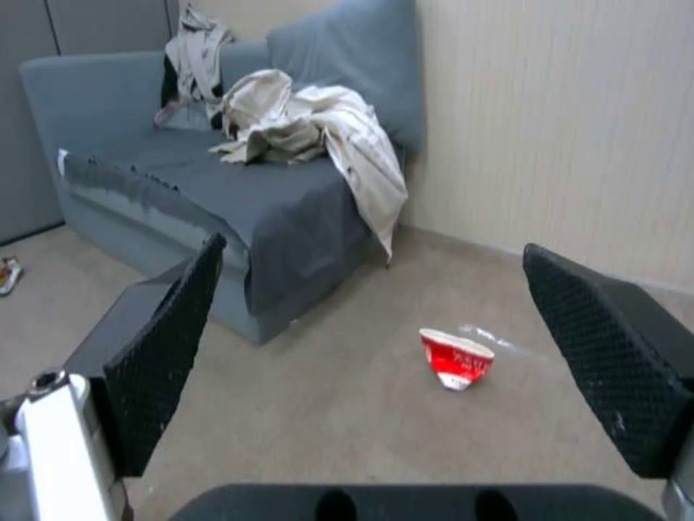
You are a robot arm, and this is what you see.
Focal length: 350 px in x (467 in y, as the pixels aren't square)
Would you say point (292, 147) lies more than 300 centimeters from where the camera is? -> Nope.
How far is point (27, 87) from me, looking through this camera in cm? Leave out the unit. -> 143.2
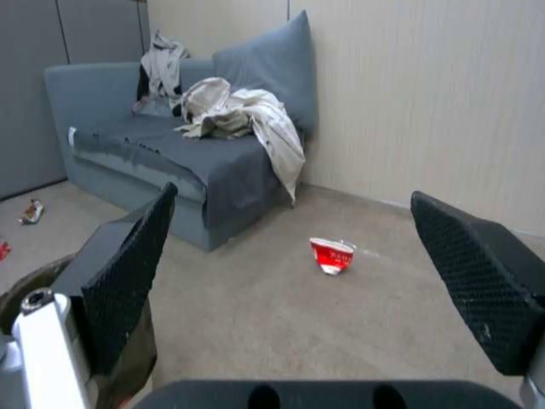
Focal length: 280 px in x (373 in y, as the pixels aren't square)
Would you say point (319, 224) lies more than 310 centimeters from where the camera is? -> Nope.
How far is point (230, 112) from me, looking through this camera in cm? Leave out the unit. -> 129.3
